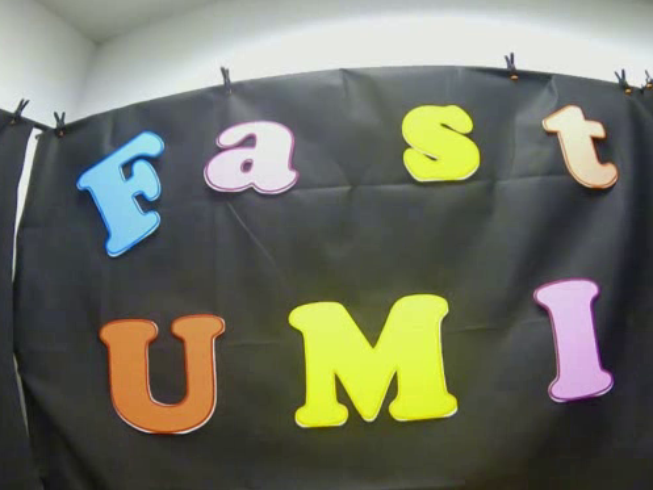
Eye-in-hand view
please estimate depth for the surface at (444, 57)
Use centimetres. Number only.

110.0

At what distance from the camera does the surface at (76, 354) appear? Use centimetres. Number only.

83.3

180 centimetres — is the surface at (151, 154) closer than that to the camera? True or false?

True.

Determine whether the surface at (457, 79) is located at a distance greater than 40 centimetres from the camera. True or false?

True.

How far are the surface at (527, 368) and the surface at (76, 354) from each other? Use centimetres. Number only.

101.8

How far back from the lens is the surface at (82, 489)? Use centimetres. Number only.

71.9

